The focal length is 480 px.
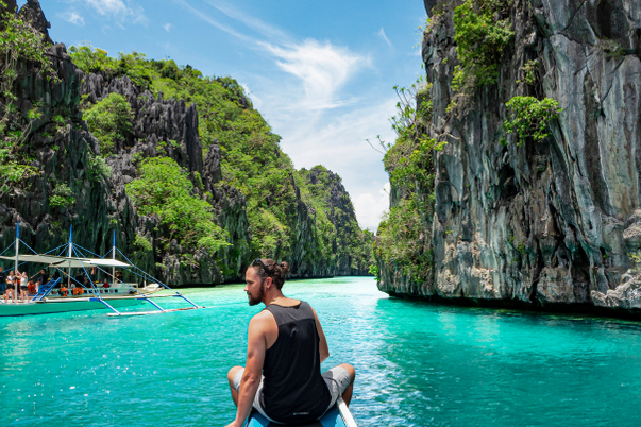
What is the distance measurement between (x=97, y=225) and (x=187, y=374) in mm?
29809

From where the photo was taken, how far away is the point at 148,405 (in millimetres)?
7173

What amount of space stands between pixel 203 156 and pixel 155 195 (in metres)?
12.5

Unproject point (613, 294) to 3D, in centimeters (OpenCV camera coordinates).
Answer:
(971, 272, 1581)

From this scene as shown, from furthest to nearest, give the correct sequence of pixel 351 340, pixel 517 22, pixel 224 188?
1. pixel 224 188
2. pixel 517 22
3. pixel 351 340

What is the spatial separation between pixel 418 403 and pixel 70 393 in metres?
5.67

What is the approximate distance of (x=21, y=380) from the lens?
28.8 feet

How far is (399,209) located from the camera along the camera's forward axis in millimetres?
30808

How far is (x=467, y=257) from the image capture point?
23973mm

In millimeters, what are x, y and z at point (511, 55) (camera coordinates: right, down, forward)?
(8082, -6599, 20861)

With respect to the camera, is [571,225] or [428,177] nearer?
[571,225]

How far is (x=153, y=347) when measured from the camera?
1277cm

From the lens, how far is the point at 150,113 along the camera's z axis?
51585 mm

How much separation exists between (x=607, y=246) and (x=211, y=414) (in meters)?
14.5

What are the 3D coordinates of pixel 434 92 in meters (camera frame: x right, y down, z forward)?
(6.07, -6.36, 26.27)

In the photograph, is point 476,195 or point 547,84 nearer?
point 547,84

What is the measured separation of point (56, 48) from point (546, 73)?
3257 centimetres

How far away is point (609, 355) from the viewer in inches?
415

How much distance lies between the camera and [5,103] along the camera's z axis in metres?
31.4

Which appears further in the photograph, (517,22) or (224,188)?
(224,188)

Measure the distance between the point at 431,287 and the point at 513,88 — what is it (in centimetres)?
1182

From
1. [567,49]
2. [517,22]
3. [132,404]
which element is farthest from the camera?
[517,22]

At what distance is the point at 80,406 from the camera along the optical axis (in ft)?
23.5
